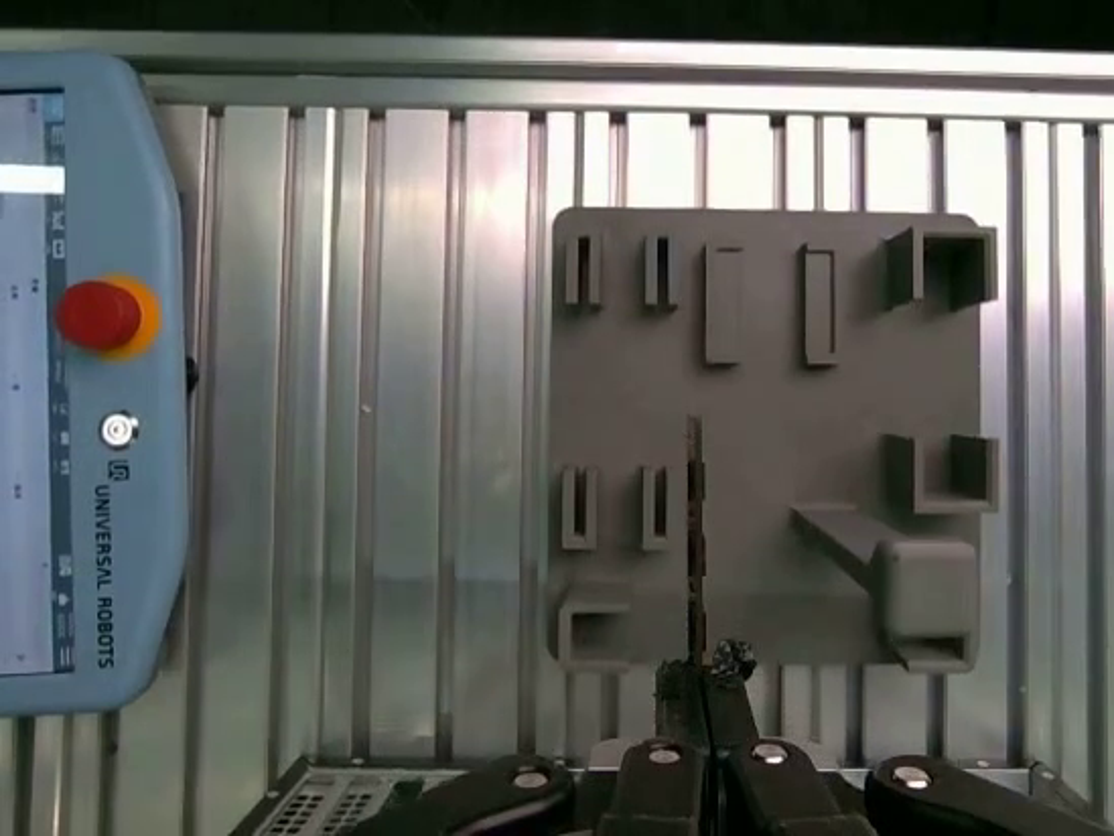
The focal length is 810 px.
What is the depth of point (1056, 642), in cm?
39.0
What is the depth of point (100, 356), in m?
0.35
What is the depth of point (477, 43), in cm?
39.4
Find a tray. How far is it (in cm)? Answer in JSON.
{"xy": [810, 473], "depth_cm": 38.5}
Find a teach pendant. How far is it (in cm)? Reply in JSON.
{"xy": [80, 473], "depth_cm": 34.8}
